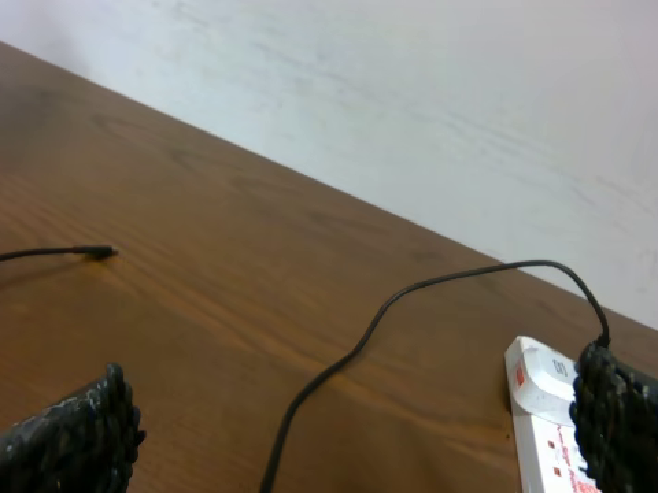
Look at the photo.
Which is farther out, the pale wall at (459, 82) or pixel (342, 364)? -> That's the pale wall at (459, 82).
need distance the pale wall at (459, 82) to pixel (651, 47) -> Approximately 0.202 metres.
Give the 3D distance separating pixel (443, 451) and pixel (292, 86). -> I'd say 0.468 metres.
